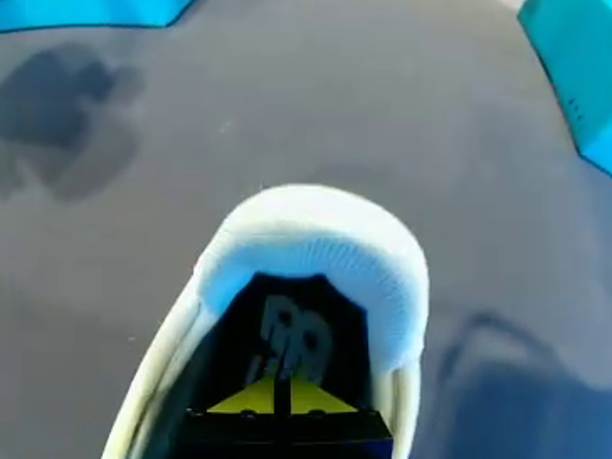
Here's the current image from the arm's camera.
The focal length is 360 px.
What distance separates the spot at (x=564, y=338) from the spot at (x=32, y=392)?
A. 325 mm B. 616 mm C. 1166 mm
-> A
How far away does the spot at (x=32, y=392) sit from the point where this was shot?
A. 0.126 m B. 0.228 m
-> A
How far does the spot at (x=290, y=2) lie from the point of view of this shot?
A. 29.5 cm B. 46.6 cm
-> A
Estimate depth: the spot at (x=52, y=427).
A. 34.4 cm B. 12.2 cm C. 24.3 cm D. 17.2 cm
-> B
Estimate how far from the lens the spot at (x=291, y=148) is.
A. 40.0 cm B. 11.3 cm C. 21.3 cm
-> C
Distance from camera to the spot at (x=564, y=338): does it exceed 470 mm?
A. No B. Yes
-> A
